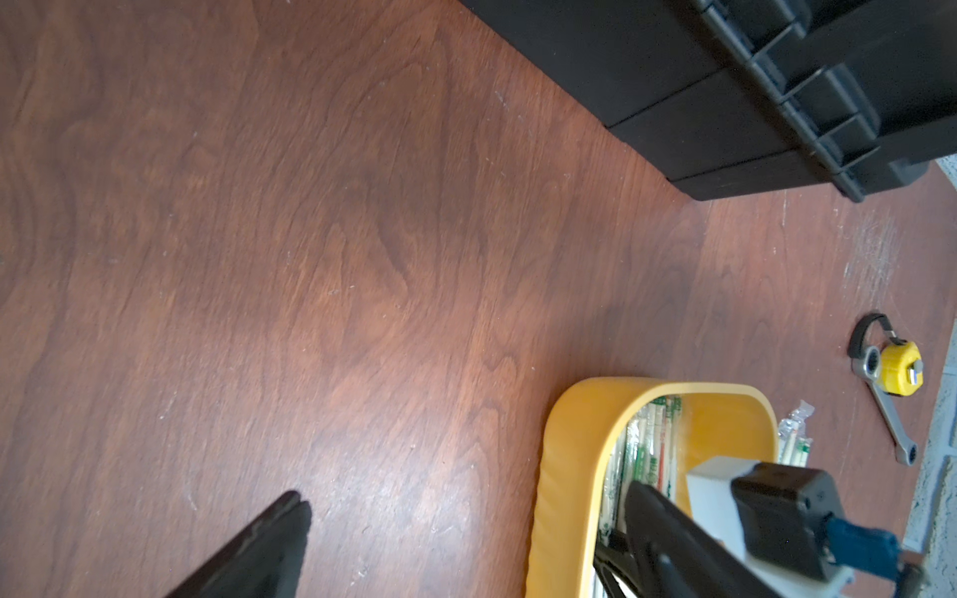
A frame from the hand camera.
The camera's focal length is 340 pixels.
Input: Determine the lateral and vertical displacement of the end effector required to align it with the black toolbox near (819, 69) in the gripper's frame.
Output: Right: 14.1 centimetres, up: 10.6 centimetres
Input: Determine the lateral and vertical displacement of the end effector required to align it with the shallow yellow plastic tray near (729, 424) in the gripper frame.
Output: Right: 19.1 centimetres, down: 9.9 centimetres
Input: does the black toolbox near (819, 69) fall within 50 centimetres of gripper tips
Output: Yep
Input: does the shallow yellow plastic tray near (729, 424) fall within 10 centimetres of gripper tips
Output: Nope
